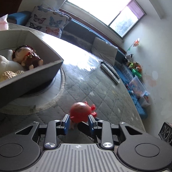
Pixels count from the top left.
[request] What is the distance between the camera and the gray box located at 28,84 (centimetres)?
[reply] Somewhere near 17.1 cm.
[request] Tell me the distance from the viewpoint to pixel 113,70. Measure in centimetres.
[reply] Somewhere near 69.1 cm.
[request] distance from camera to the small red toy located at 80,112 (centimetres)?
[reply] It's 19.4 cm away.
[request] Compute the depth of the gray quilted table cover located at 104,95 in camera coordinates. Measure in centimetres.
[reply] Somewhere near 38.7 cm.
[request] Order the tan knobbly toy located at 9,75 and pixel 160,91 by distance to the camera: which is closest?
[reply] Should be the tan knobbly toy located at 9,75.
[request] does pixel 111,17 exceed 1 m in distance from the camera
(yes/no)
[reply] Yes.
